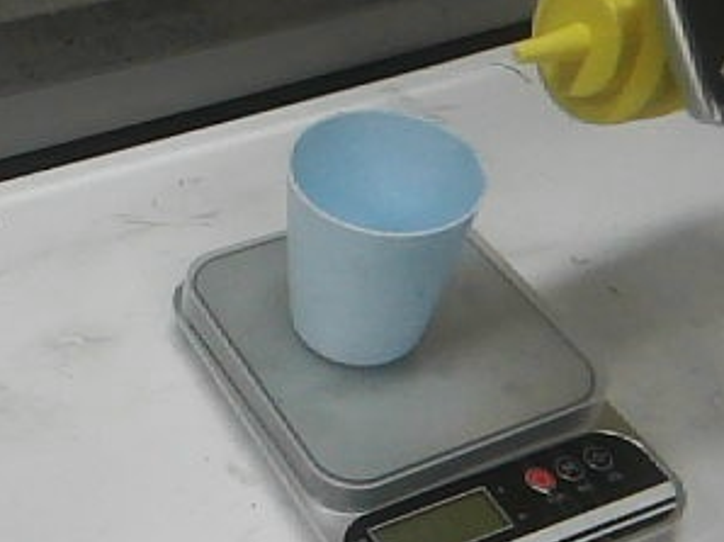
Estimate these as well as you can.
bottle (x, y) = (594, 44)
true length of the cup at (385, 239) (centimetres) = 10.1
scale position in the image = (482, 385)
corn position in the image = not in this picture
